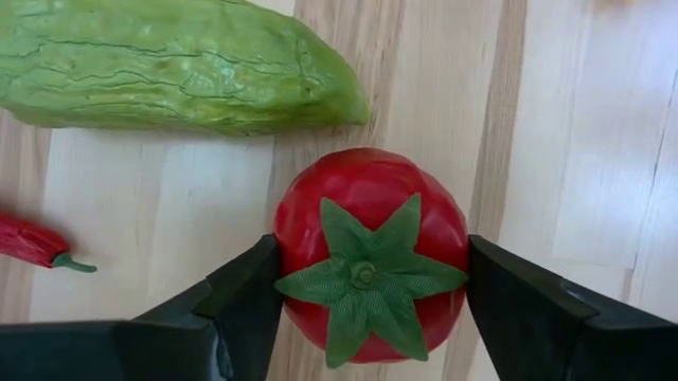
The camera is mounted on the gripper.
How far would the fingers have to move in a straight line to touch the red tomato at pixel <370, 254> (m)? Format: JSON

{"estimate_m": 0.023}

